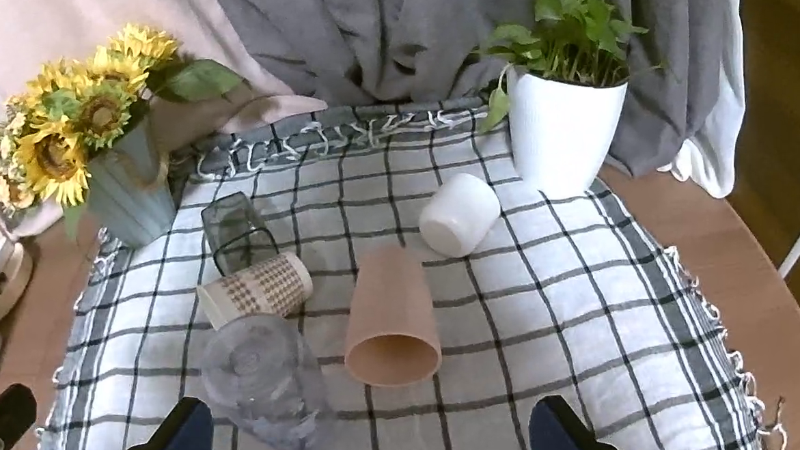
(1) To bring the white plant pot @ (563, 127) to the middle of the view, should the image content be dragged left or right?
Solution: left
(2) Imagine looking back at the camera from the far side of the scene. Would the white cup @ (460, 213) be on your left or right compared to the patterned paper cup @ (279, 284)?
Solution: left
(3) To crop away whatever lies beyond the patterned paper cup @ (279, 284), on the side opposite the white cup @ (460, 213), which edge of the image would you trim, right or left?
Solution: left
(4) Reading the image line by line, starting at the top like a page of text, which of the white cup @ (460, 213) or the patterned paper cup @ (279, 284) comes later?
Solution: the patterned paper cup
